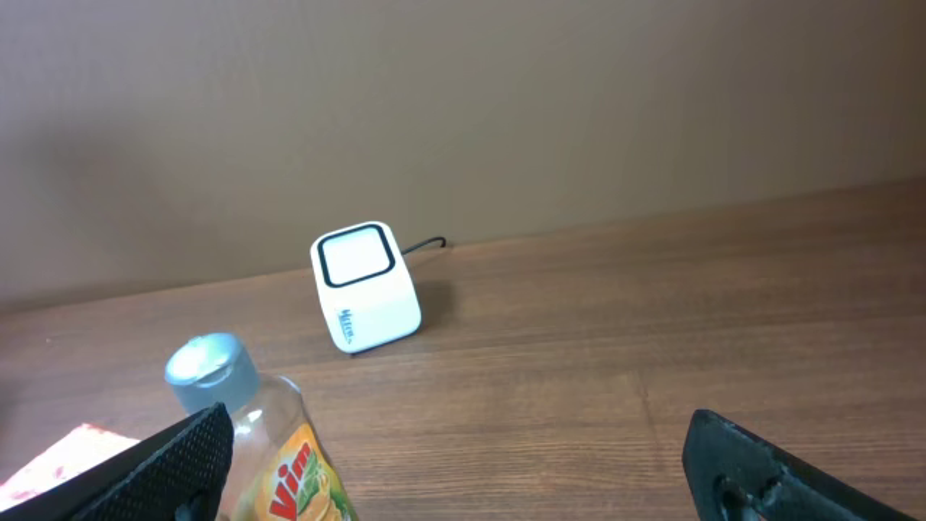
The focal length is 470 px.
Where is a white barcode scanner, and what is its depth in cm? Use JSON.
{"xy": [371, 308], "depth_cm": 44.9}
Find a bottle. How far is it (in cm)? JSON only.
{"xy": [281, 484], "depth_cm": 20.6}
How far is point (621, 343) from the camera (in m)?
0.397
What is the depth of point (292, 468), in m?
0.211
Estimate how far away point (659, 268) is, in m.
0.493
